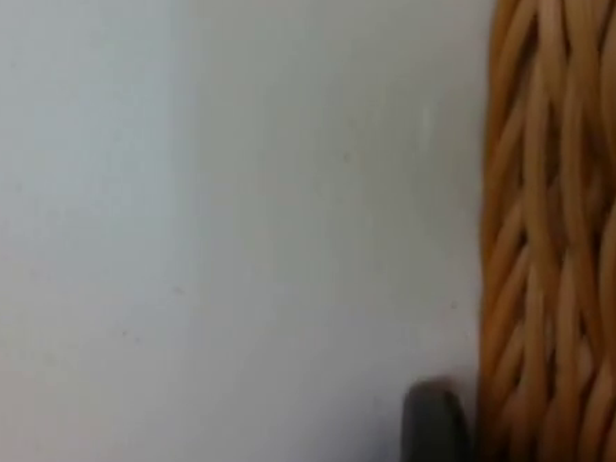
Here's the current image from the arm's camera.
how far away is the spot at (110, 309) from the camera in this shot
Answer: 0.103 m or so.
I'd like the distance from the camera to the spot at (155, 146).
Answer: Looks like 0.104 m.
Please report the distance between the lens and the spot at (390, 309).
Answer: It's about 0.129 m away.
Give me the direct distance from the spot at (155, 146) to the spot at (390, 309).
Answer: Roughly 0.046 m in a straight line.
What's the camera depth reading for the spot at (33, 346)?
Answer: 0.099 m, roughly.
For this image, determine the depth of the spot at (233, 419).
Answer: It's about 0.123 m away.
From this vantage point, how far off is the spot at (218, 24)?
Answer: The camera is 0.106 m from the spot at (218, 24).
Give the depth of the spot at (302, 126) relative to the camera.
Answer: I'd estimate 0.115 m.
